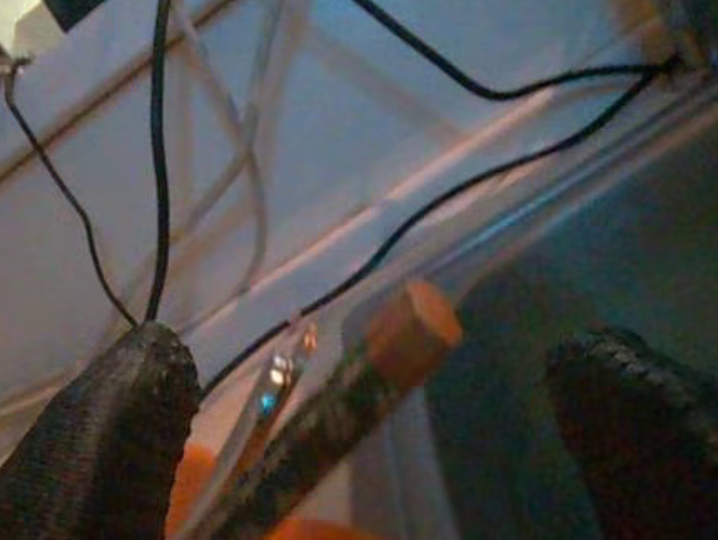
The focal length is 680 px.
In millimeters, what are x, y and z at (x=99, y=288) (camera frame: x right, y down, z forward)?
(-178, 13, 456)

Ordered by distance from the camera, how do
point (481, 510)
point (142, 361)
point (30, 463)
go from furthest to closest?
point (481, 510) → point (142, 361) → point (30, 463)

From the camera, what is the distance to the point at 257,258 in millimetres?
463

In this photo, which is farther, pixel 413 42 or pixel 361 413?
pixel 413 42

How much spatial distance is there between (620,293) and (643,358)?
0.963ft

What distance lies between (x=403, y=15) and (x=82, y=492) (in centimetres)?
39.7

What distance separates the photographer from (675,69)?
404 millimetres

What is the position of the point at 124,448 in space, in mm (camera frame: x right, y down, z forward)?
(-26, 20, 74)

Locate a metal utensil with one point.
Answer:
[274, 390]

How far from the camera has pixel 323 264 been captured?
0.458 meters

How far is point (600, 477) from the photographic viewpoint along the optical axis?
8.9 cm

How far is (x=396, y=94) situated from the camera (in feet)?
1.422

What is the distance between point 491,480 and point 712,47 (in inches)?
10.30

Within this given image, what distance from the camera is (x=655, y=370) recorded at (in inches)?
3.34

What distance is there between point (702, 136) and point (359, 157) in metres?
0.195

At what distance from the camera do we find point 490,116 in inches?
17.35

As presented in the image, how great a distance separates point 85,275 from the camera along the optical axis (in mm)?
452

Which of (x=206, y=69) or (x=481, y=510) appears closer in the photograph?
(x=481, y=510)
